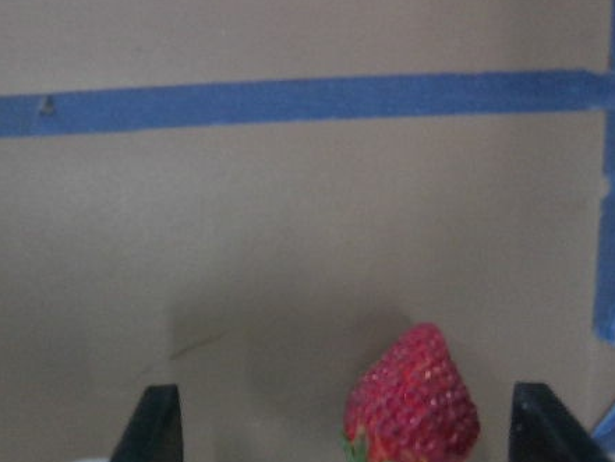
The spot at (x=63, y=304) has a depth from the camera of 16 cm.
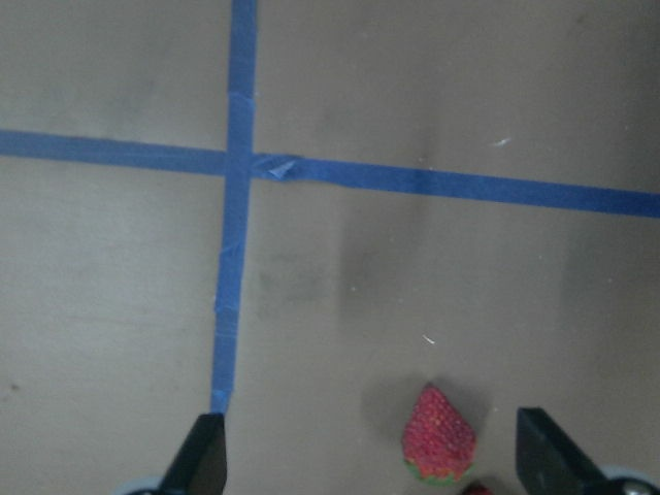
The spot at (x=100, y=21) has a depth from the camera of 18 cm.
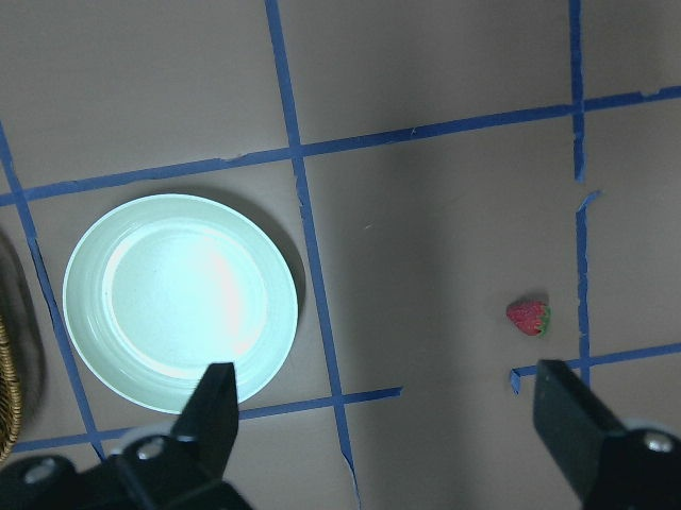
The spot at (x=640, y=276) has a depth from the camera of 45 cm.
